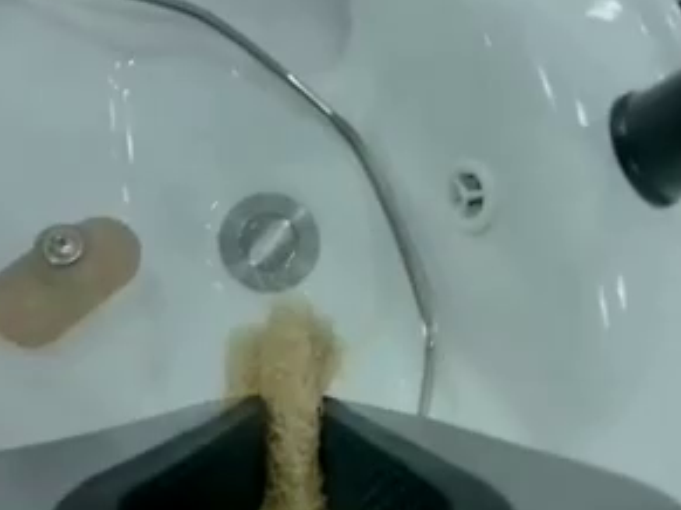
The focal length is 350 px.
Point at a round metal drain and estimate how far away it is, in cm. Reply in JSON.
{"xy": [267, 242], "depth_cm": 20.8}
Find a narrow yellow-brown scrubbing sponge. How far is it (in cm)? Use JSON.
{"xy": [286, 391], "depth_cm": 10.4}
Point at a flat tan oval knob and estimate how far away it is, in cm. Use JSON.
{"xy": [64, 279], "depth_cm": 11.9}
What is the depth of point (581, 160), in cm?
10.0
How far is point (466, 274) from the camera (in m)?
0.136
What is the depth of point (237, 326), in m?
0.201
